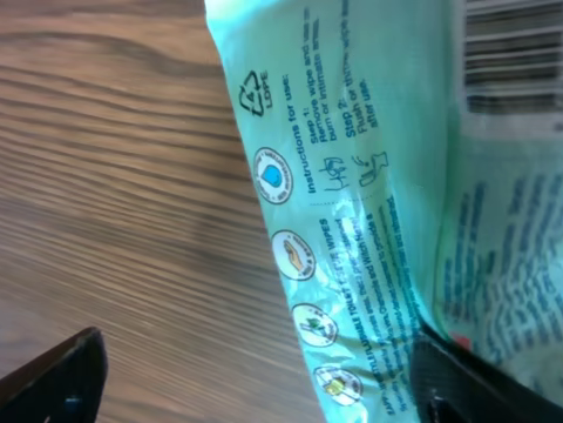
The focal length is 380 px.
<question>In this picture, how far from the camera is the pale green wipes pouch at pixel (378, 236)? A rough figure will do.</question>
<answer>3 inches</answer>
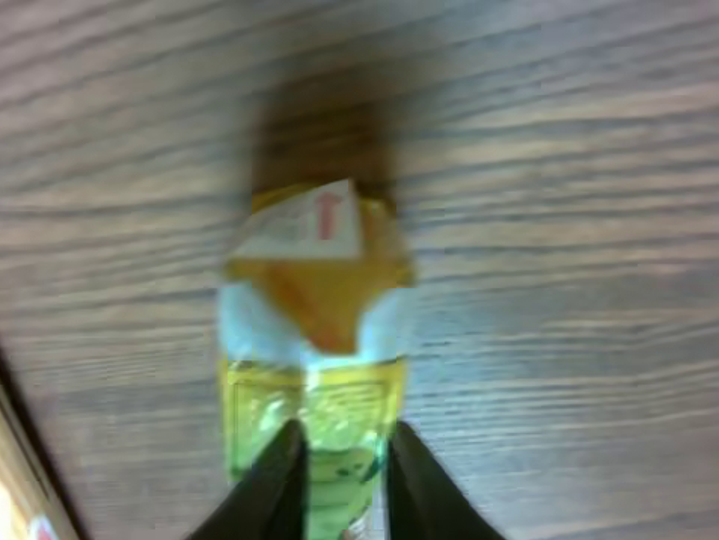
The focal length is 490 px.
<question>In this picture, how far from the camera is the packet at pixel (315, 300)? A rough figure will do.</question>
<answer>4 inches</answer>
